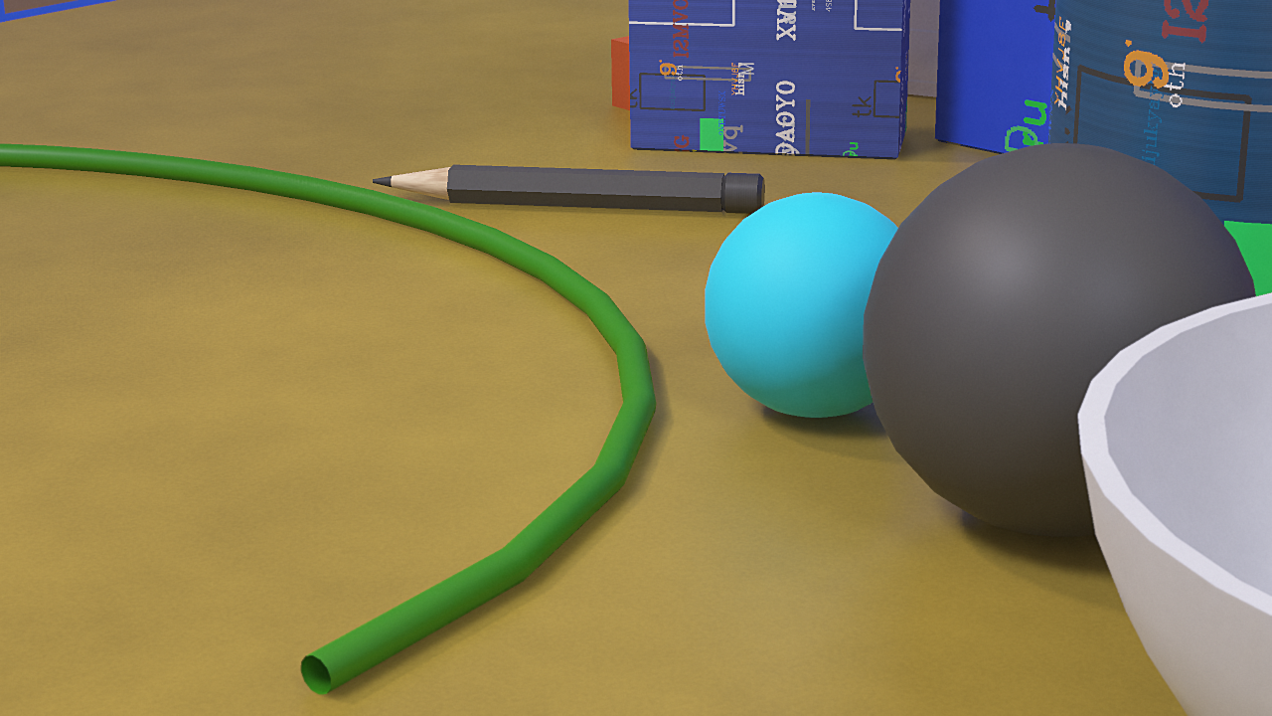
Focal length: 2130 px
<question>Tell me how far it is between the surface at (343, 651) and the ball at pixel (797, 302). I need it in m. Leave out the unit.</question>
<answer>0.108</answer>
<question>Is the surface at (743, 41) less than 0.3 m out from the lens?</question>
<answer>no</answer>
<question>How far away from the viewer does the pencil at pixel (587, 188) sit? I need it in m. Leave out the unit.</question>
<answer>0.503</answer>
